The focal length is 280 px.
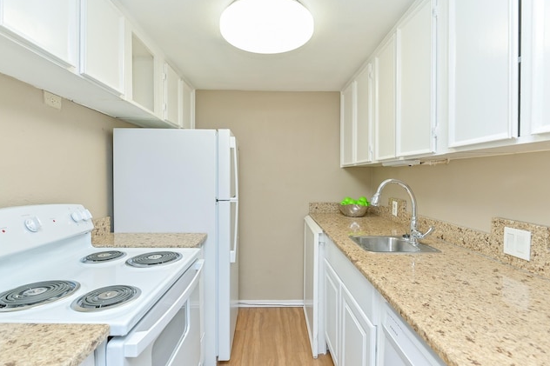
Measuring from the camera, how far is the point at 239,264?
280cm

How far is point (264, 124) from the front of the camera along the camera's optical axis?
280cm

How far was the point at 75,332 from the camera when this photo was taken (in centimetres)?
71

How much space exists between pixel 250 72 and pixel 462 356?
2.21 meters

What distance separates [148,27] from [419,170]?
1.97m

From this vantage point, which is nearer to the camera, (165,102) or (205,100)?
(165,102)

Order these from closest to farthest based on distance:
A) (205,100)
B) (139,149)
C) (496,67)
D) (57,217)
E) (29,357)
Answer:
(29,357), (496,67), (57,217), (139,149), (205,100)

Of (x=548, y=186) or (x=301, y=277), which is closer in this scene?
(x=548, y=186)

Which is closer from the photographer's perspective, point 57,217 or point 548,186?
point 548,186

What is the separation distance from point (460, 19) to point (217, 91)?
2.17 meters

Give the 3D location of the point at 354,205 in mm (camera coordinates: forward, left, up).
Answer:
(2533, -731, -207)

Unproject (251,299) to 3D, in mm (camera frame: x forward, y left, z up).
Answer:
(2811, 244, -1186)

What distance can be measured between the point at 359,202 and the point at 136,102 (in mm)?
1986

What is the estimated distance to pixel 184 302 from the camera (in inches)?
48.5

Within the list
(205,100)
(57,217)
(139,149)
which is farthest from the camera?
(205,100)

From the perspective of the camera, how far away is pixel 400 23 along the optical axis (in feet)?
4.94

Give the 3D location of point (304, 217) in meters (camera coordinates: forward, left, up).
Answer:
(2.81, -0.30, -0.35)

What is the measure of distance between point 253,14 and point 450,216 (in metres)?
1.54

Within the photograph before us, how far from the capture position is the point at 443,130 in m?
1.17

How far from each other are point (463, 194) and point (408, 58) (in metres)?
0.78

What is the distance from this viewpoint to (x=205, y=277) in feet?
6.16

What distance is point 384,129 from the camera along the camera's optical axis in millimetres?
1749

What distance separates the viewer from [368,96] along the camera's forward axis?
6.62ft
